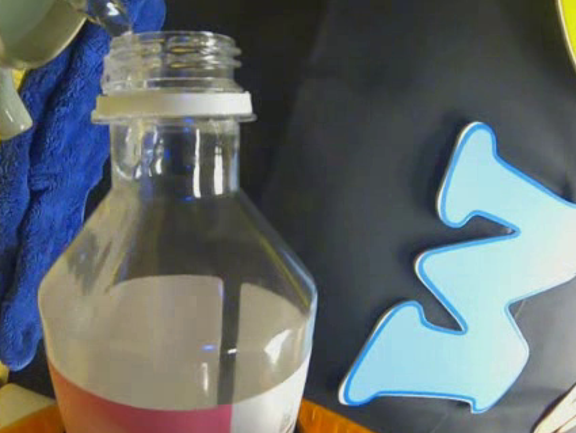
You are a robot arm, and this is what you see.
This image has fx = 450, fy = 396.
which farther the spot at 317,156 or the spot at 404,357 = the spot at 404,357
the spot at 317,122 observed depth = 13.9 inches
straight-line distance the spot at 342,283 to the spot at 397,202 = 3.7 inches
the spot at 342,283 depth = 15.3 inches
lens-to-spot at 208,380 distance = 2.6 inches
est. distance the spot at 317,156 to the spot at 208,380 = 12.1 inches
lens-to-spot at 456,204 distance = 15.3 inches
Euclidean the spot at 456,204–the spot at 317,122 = 6.2 inches
